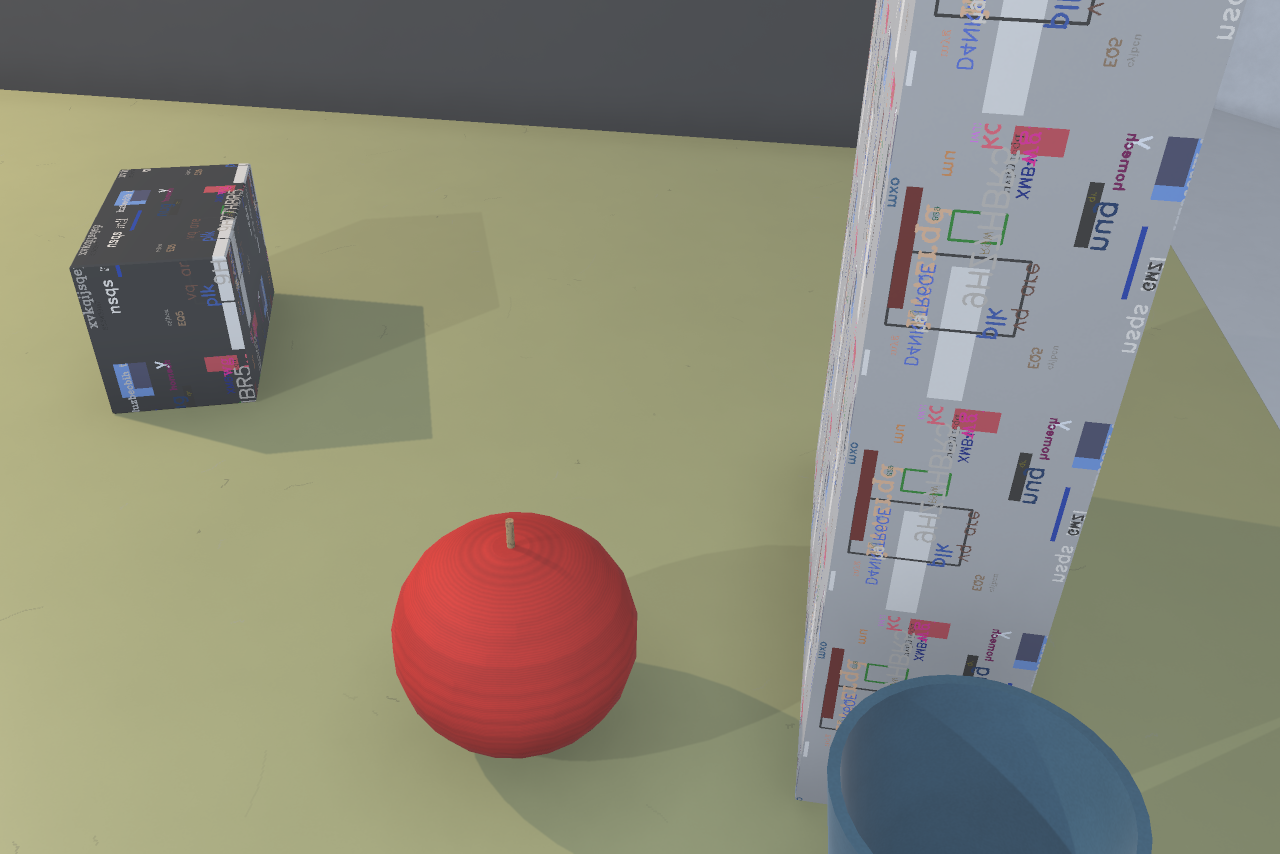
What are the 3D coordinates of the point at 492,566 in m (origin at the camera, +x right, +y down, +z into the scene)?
(-0.045, 0.043, 0.338)

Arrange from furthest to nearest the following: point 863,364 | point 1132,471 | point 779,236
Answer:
1. point 779,236
2. point 1132,471
3. point 863,364

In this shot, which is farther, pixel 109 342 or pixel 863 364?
pixel 109 342

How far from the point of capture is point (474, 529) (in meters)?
0.355

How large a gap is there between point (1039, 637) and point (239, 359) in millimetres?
390

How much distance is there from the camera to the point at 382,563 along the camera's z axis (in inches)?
17.65

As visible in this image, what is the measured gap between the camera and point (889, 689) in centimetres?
27.9

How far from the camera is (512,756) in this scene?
34.9 cm

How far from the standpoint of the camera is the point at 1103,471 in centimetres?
51.0

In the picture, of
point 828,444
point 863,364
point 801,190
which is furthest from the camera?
point 801,190

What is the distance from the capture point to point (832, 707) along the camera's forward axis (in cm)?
33.0

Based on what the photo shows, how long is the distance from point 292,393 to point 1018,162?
0.411 metres

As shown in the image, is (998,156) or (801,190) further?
(801,190)

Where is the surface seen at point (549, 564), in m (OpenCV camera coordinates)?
(-0.028, 0.042, 0.340)

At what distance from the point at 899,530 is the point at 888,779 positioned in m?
0.066

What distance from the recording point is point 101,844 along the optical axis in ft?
1.112

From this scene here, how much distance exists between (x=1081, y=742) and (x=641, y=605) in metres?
0.194

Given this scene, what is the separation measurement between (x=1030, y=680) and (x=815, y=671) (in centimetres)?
6.0

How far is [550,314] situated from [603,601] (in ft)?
1.017

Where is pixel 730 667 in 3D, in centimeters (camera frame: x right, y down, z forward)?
(3.3, 8.8, 40.5)

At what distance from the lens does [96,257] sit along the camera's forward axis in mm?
498

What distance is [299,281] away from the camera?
655 mm

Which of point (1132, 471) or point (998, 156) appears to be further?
point (1132, 471)
